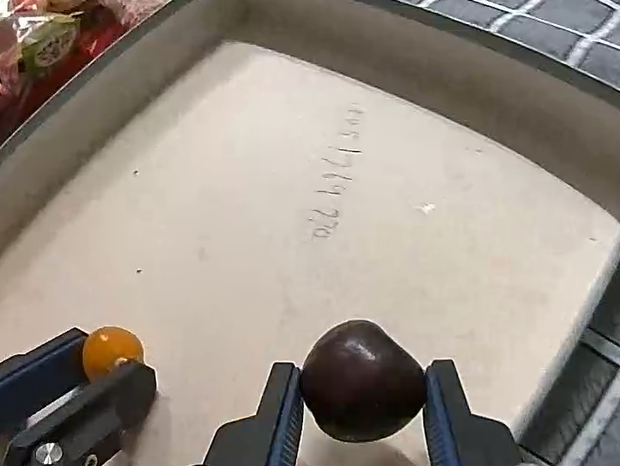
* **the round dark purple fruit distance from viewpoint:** 11.2 cm
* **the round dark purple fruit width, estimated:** 2.8 cm
